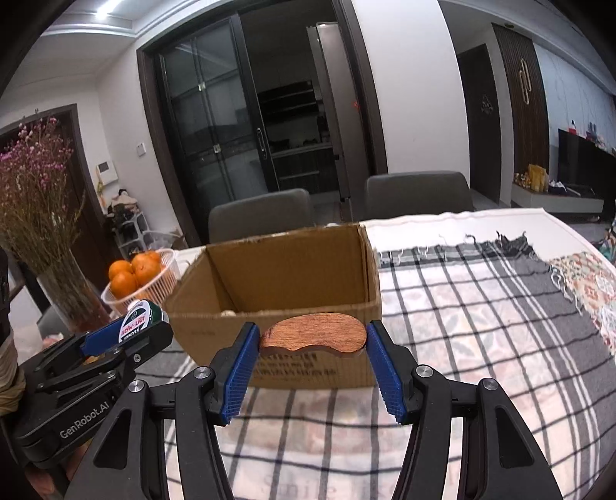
**Question:** I need to know: is the box at 293,269 over 48cm from the camera?
1) Yes
2) No
**Answer:** 2)

**Question:** distance the tin at 139,323 and the checked cloth at 481,327
1) 25.3cm
2) 40.9cm
3) 66.3cm
**Answer:** 2)

**Question:** Which one is deeper in the image, the tin at 139,323 or the checked cloth at 481,327?
1) the tin
2) the checked cloth
**Answer:** 2)

**Question:** is the surface at 161,144 nearer to camera compared to the surface at 139,245
1) Yes
2) No
**Answer:** 1)

**Question:** Is distance camera to the surface at 417,344 smaller than 40cm?
1) Yes
2) No
**Answer:** 1)

**Question:** More than 90cm between the camera and the surface at 360,208?
1) Yes
2) No
**Answer:** 1)

**Question:** Which object, the surface at 182,340 or the surface at 281,337, has more distance to the camera?
1) the surface at 182,340
2) the surface at 281,337
**Answer:** 1)

